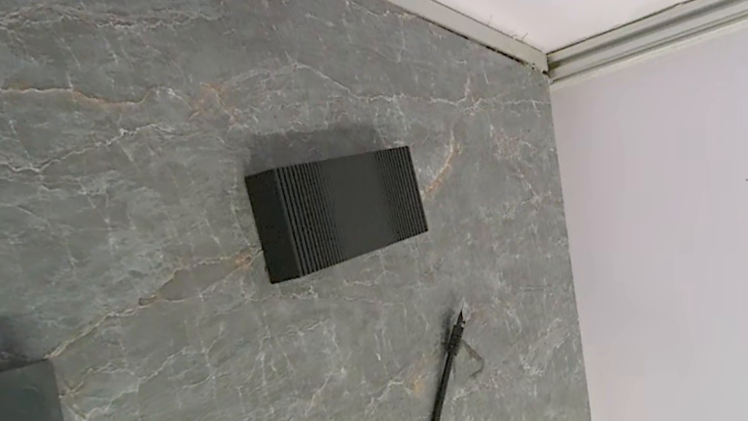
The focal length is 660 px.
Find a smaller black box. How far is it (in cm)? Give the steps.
Pixel: (341, 206)
Edge pixels: (326, 160), (350, 257)
Apparent size = √((350 − 326)² + (257 − 160)²) = 100 px
Physical size ≈ 6.3 cm
Distance = focal length × physical size / apparent size = 660 × 6.3 / 100 = 41.6 cm
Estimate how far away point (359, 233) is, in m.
0.453
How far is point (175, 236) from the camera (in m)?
0.372
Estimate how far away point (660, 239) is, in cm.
77.7
